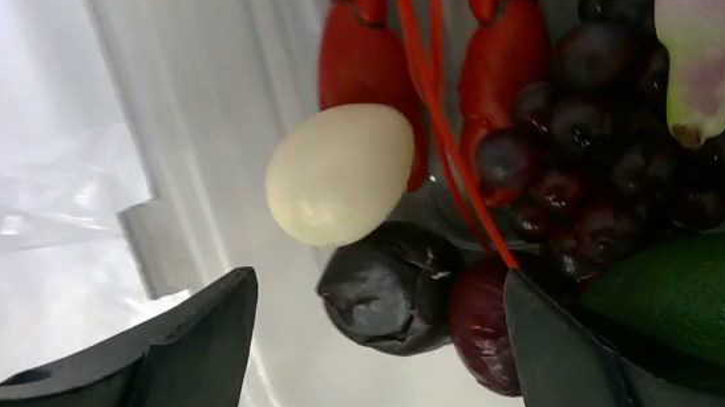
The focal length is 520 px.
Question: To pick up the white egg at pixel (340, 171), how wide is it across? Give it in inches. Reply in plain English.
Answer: That'd be about 2.5 inches.

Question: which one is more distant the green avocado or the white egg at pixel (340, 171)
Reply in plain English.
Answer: The white egg is the farther one.

